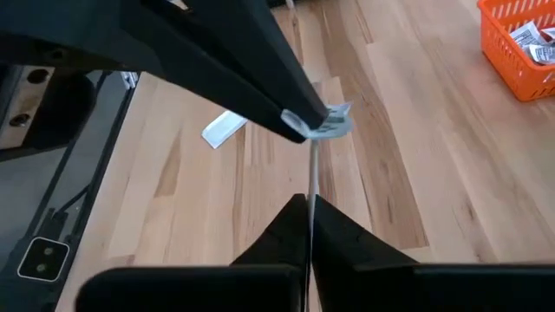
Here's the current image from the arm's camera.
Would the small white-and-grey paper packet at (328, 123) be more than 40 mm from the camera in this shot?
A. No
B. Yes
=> B
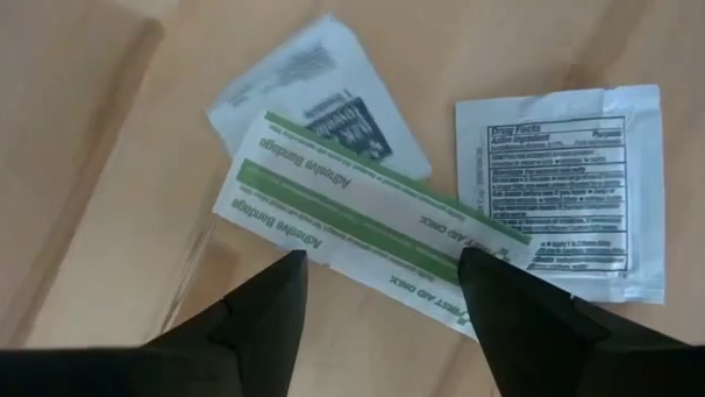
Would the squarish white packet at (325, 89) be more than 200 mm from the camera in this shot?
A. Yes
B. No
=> B
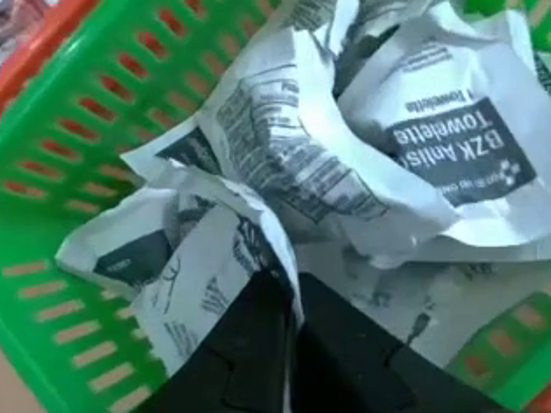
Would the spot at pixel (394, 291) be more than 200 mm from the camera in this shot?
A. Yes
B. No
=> B
